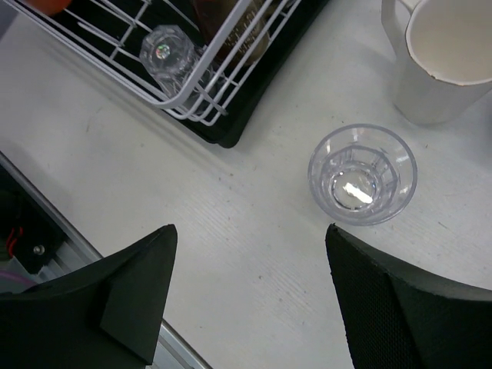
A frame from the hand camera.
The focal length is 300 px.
> If the gripper's lateral error is its position minus the cream mug at pixel (443,50)'s, with leftward positive in the camera view, is that error positive or negative?
Positive.
> Suppose the cream mug at pixel (443,50) stays put and the gripper edges right from the camera's view. Does the gap between them shrink?
Yes.
> Poking the dish rack at pixel (104,31) so it moves away from the image's vertical centre line: left or right side?
Right.
> After exchanging the two side halves of this picture, would the left half contain the part of the dish rack at pixel (104,31)?
No.
